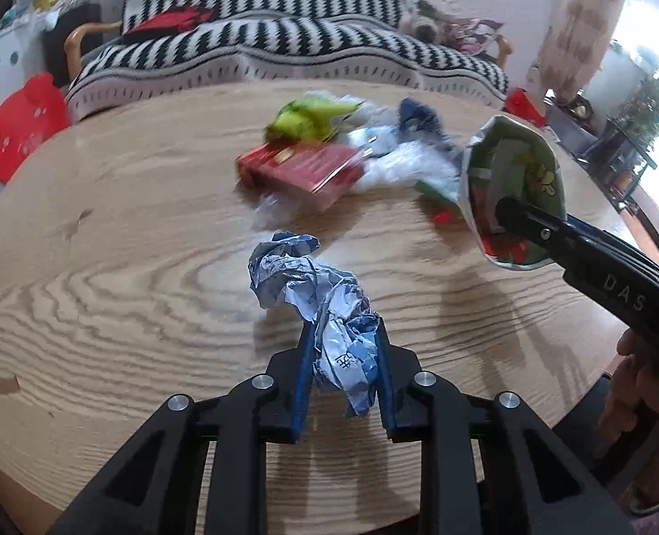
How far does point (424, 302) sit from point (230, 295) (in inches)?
5.09

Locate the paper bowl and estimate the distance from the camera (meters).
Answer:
(511, 179), 0.133 meters

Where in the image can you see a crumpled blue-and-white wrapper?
(294, 274)

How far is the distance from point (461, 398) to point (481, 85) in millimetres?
1172

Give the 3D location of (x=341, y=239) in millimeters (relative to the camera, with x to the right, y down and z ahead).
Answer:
(9, -21, 207)

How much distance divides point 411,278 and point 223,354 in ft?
0.446

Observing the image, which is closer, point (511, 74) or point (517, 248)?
point (517, 248)

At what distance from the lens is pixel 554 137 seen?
5.551ft

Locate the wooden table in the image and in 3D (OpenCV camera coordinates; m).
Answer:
(112, 238), at (-0.181, -0.023, 0.180)

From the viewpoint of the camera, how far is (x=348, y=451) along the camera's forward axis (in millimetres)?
126

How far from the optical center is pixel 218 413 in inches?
2.69

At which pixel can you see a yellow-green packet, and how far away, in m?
(307,118), 0.224 m

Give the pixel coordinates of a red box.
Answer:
(303,170)

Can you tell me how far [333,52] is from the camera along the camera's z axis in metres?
0.649

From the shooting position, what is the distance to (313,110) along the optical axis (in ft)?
0.728

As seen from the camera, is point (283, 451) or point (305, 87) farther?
point (305, 87)

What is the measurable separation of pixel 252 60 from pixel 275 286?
0.784 metres

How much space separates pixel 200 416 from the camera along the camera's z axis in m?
0.067

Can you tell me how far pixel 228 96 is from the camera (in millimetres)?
337

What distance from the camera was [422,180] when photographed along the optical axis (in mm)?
234

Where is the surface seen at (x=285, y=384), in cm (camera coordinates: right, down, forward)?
(-1.3, 3.6, 7.9)

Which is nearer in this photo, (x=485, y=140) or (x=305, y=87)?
(x=485, y=140)

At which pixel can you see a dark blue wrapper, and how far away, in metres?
(421, 120), 0.239 metres
